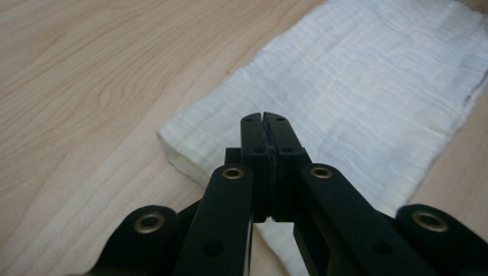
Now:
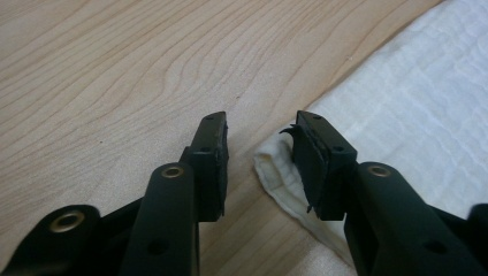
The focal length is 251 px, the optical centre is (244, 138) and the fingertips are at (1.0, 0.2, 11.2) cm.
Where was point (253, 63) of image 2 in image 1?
[161, 83]
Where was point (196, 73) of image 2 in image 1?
[121, 93]
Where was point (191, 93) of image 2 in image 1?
[118, 106]
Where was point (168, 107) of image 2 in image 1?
[102, 117]
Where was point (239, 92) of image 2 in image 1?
[151, 103]
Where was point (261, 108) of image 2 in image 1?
[166, 110]
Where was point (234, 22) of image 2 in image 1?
[149, 56]
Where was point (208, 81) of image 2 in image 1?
[130, 98]
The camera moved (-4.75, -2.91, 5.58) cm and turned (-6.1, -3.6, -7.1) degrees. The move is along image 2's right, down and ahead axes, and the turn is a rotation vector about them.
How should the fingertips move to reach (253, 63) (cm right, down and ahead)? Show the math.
In image 1: (161, 83)
Lens distortion: small
With the camera's turn undone = (161, 83) rotated by (6.1, 3.6, 7.1) degrees = (185, 46)
Parallax in x = 185 − 253 = -68 px
Pixels from centre = 185 − 244 = -59 px
Depth = (focal length × move right − pixels from centre × move ahead) / parallax = (251 × (-4.75) − (-59) × 5.58) / (-68) = (-1192.25 − (-329.22)) / (-68) = -863.03 / (-68) = 12.7 cm
Right of the camera = (x − centre x) × depth / focal length = (253 − 244) × 12.7 / 251 = 0.5 cm
Down from the camera = (y − centre y) × depth / focal length = (63 − 138) × 12.7 / 251 = -3.8 cm
From the fingertips = (right, down, depth) − fingertips = (0.5, -3.8, 12.7) − (1.0, 0.2, 11.2) = (-0.5, -4.0, 1.5) cm
Is that point where the fingertips would close? no
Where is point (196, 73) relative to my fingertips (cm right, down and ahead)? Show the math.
In image 1: (121, 93)
Lens distortion: small
With the camera's turn undone = (121, 93) rotated by (6.1, 3.6, 7.1) degrees = (145, 52)
Parallax in x = 145 − 196 = -51 px
Pixels from centre = 145 − 244 = -99 px
Depth = (focal length × move right − pixels from centre × move ahead) / parallax = (251 × (-4.75) − (-99) × 5.58) / (-51) = (-1192.25 − (-552.42)) / (-51) = -639.83 / (-51) = 12.5 cm
Right of the camera = (x − centre x) × depth / focal length = (196 − 244) × 12.5 / 251 = -2.4 cm
Down from the camera = (y − centre y) × depth / focal length = (73 − 138) × 12.5 / 251 = -3.2 cm
From the fingertips = (right, down, depth) − fingertips = (-2.4, -3.2, 12.5) − (1.0, 0.2, 11.2) = (-3.4, -3.4, 1.3) cm
Is that point where the fingertips would close? no
